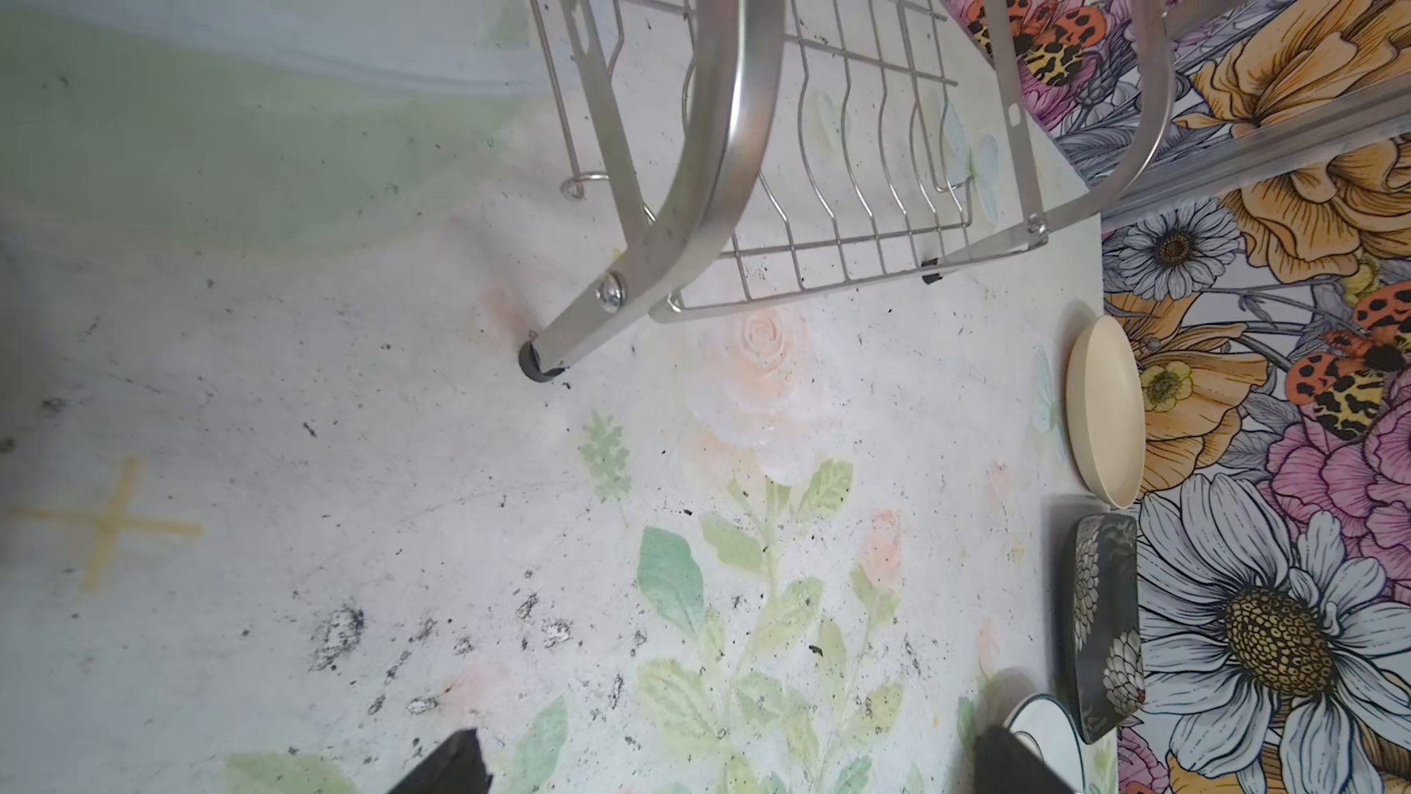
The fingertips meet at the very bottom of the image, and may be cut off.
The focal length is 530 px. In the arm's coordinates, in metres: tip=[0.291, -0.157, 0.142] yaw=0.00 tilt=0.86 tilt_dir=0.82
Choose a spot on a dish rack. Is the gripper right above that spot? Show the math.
Dish rack: at (715, 165)
Spot straight below the gripper: (502, 645)
Gap right in the picture ~ -0.005 m (as if seen from straight overhead; perspective puts the point's pixel right of the landing spot)
Gap up in the picture ~ 0.104 m
Picture right, in the arm's axes = (cos(yaw), sin(yaw)) = (cos(0.00), sin(0.00)) = (1.000, 0.000)
Picture up, in the arm's axes = (-sin(yaw), cos(yaw)) = (0.000, 1.000)
Move = gap right * picture right + gap up * picture up = -0.005 * (1.000, 0.000) + 0.104 * (0.000, 1.000) = (-0.005, 0.104) m
Target = tip + move = (0.291, -0.157) + (-0.005, 0.104) = (0.286, -0.053) m
Length of the move = sqrt((-0.005)**2 + 0.104**2) = 0.104 m
Lined up (within 0.02 m)? 0.104 >= 0.02, so no
